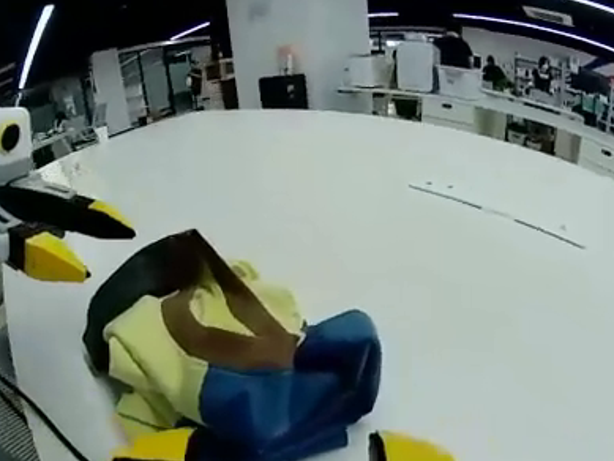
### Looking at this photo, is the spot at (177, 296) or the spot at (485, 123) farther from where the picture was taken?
The spot at (485, 123)

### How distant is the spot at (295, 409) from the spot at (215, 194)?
0.43 m

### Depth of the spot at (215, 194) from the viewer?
0.52 m

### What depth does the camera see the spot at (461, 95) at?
2.02 m

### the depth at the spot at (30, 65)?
3.59 m

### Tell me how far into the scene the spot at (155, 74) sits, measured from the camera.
4.98 m

